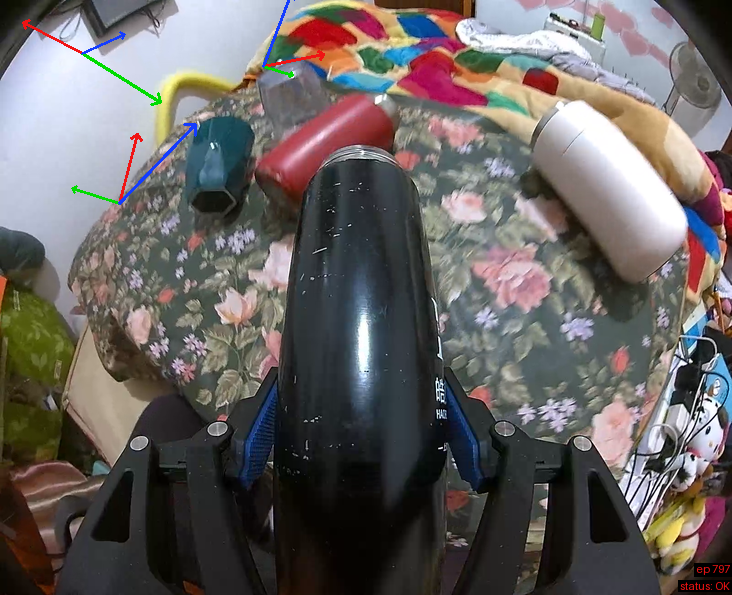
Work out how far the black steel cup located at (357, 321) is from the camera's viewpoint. 88mm
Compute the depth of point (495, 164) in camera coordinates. 214mm
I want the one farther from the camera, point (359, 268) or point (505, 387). Point (505, 387)
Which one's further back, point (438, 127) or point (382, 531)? Point (438, 127)
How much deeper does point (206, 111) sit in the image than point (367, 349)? 436mm
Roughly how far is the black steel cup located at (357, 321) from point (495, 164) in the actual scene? 223mm
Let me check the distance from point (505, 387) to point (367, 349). 121mm
